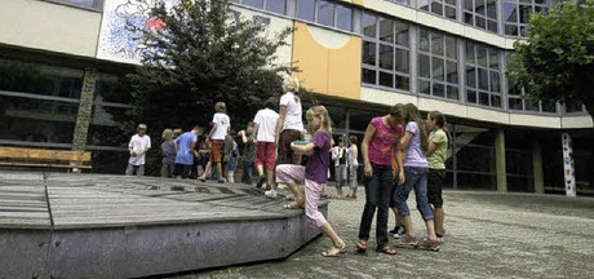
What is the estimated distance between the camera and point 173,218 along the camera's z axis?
2.78 metres

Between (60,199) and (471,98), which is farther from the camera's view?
(471,98)

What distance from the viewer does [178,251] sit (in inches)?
110

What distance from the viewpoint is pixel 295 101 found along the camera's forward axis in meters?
5.00

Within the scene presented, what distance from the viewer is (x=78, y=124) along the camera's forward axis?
40.3 feet

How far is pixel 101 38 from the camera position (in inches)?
486

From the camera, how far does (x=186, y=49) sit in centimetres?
1119

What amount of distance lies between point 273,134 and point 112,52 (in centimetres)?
875

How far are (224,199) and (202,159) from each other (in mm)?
5517

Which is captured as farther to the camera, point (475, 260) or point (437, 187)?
point (437, 187)

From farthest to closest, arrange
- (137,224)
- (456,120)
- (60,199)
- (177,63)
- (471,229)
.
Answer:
(456,120) → (177,63) → (471,229) → (60,199) → (137,224)

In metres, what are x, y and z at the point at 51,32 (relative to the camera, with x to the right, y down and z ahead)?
(-7.85, -3.39, 11.74)

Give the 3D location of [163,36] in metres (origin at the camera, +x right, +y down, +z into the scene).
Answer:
(-4.12, -3.15, 11.44)

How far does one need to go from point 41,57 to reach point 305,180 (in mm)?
12236

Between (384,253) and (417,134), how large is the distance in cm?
156

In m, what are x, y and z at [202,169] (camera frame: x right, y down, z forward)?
(-2.79, 0.89, 10.86)

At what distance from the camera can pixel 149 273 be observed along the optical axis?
266 centimetres

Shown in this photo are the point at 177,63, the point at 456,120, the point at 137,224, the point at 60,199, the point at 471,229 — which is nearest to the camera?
the point at 137,224

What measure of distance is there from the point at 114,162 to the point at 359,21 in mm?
12184

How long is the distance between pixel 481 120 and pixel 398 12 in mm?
7374

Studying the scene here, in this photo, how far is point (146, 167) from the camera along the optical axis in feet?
37.3

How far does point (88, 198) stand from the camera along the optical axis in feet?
12.6

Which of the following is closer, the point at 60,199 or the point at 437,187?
the point at 60,199
